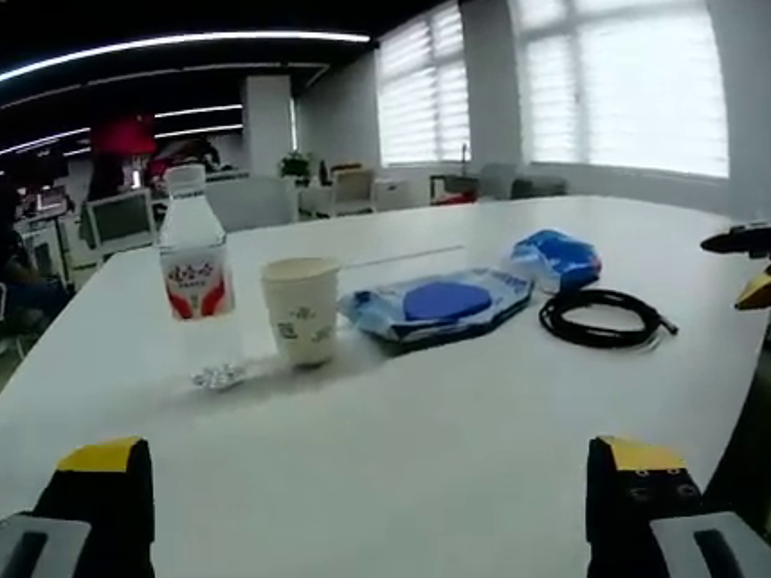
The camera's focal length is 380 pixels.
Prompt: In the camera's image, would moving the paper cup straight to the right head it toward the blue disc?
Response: yes

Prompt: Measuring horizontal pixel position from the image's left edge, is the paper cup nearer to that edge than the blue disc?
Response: yes

